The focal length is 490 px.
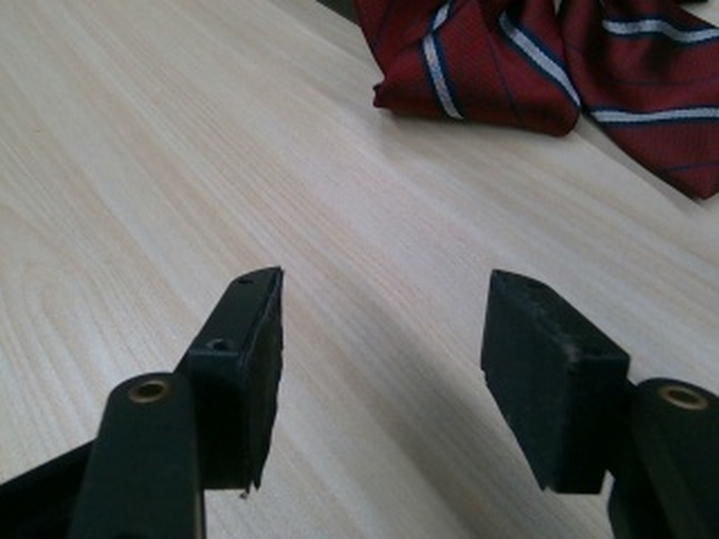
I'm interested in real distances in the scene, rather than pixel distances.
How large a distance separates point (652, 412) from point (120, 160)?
0.634 ft

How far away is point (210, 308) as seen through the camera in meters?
0.159

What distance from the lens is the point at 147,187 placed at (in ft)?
0.599

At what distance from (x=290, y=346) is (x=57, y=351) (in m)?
0.082

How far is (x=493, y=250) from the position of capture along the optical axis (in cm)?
15.4

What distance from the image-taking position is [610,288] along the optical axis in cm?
14.4

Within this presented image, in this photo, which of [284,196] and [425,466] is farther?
[284,196]

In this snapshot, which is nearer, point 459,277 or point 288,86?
point 459,277

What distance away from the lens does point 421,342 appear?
14.6cm

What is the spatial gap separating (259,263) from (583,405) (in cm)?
11.5

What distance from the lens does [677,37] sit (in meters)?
0.172

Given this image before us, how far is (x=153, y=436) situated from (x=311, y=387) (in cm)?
8.9

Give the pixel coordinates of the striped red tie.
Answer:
[589, 61]

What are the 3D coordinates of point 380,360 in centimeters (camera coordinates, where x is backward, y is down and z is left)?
(-14.5, 2.7, -0.6)

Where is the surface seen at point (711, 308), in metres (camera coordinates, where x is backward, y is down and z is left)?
(-0.138, 0.011, -0.096)

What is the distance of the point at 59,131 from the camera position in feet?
0.661

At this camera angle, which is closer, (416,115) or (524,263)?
(524,263)

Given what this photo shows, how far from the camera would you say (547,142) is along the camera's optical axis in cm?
16.6
